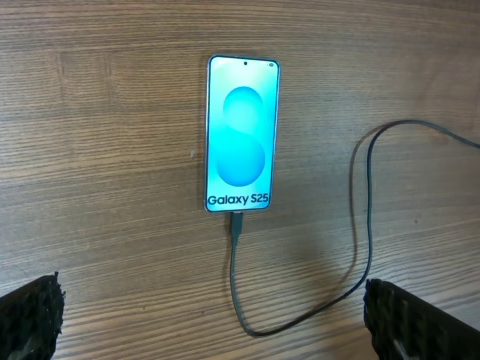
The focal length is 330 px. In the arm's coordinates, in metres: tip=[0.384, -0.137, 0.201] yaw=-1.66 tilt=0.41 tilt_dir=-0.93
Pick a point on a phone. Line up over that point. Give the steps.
Phone: pixel (242, 93)
Where the gripper would land: (145, 175)
Error right in the image ≈ 0.090 m
Error up in the image ≈ 0.074 m
Image right, in the arm's axes = (cos(yaw), sin(yaw)) = (cos(-1.66), sin(-1.66)) = (-0.089, -0.996)
Image up, in the arm's axes = (-sin(yaw), cos(yaw)) = (0.996, -0.089)
Move = error right · image right + error up · image up = 0.090 · (-0.089, -0.996) + 0.074 · (0.996, -0.089) = (0.066, -0.096) m
New position = tip + move = (0.384, -0.137) + (0.066, -0.096) = (0.450, -0.233) m
Length of the move = √(0.066² + (-0.096)²) = 0.116 m
Lined up before the move (within 0.02 m)? 0.116 ≥ 0.02, so no
